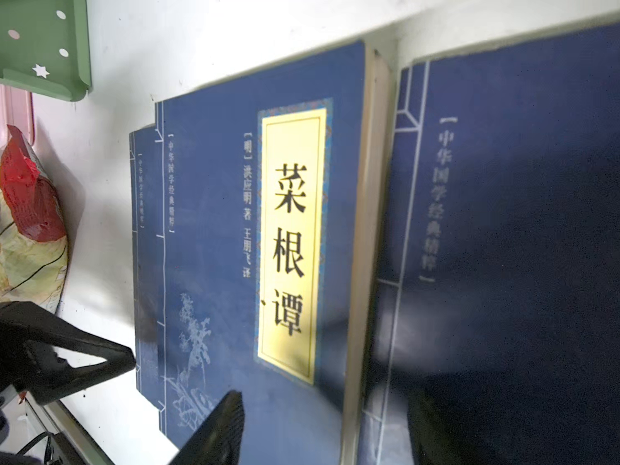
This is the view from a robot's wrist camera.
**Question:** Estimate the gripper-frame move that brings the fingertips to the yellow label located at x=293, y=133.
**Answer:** left by 0.010 meters, up by 0.076 meters, forward by 0.044 meters

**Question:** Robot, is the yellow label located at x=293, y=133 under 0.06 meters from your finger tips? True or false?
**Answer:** false

